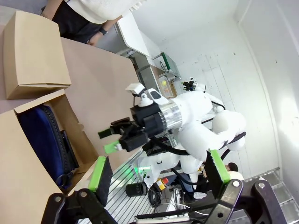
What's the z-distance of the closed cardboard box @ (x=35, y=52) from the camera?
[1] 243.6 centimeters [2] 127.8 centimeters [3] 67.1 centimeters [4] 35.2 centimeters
4

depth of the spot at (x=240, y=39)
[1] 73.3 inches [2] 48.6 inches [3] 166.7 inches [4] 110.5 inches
4

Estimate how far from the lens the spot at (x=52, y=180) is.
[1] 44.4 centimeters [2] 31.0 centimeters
2

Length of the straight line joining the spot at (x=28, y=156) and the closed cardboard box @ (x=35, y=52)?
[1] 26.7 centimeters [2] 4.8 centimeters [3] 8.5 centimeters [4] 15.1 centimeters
1

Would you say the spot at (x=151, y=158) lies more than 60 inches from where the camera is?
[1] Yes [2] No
2

